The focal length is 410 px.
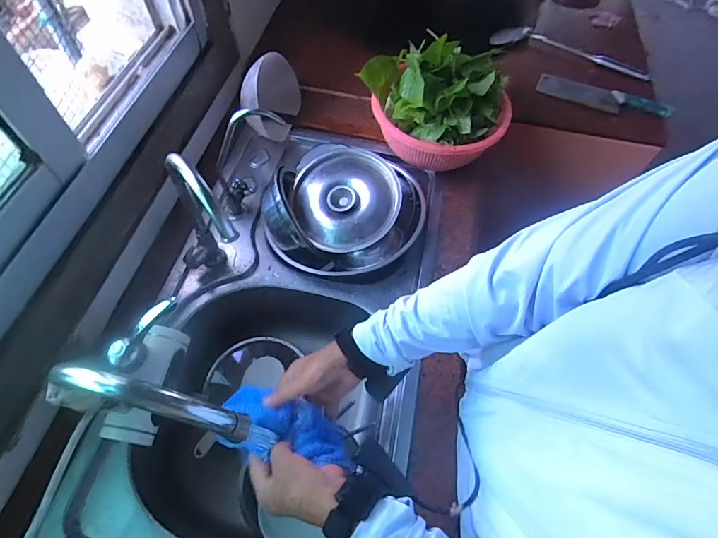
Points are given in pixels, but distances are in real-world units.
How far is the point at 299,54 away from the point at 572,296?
1.05 meters

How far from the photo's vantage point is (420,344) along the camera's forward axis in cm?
44.7

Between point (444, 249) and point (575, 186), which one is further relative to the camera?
point (575, 186)

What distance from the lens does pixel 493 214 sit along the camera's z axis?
2.577 ft

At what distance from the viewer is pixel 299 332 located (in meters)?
0.80

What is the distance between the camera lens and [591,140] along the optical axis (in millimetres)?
840

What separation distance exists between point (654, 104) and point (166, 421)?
3.608ft

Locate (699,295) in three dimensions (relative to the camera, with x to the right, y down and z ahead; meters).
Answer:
(0.184, 0.014, 0.221)

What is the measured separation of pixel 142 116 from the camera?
2.257 feet

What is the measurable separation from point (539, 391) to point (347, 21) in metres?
1.16

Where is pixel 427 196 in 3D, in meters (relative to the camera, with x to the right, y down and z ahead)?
(0.126, -0.134, 0.756)

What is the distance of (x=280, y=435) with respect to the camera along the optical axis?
18.33 inches

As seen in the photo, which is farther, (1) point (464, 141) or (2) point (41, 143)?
(1) point (464, 141)

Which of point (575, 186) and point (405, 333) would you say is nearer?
point (405, 333)

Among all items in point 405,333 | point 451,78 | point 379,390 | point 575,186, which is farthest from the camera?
point 575,186

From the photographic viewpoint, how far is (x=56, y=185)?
525 mm

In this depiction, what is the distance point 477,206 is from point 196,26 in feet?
2.01

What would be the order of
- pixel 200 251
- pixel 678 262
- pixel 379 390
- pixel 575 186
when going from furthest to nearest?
pixel 575 186 → pixel 200 251 → pixel 379 390 → pixel 678 262

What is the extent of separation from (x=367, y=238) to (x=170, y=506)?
1.670ft

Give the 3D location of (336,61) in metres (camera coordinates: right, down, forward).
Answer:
(-0.064, -0.598, 1.174)

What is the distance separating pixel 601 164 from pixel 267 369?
0.77 m

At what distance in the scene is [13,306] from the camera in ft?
1.87

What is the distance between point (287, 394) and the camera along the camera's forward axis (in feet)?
1.58
